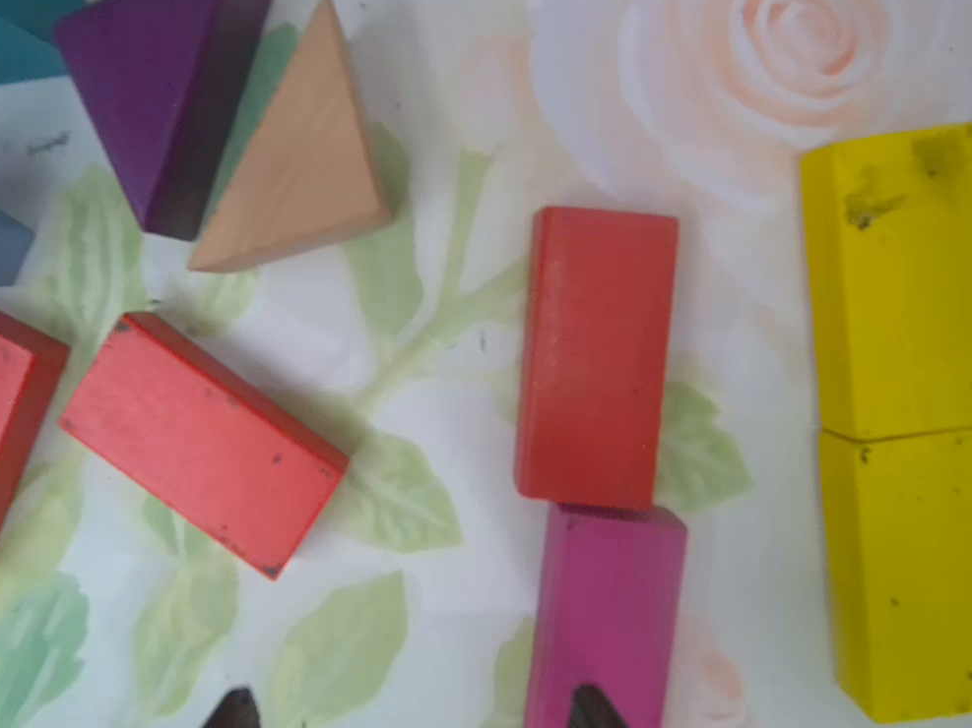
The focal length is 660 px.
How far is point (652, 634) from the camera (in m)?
0.15
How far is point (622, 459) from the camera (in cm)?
14.5
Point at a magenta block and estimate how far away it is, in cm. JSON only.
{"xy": [605, 630], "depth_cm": 14.8}
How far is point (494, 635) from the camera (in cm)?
16.6
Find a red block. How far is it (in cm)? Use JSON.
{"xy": [598, 356], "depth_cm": 14.4}
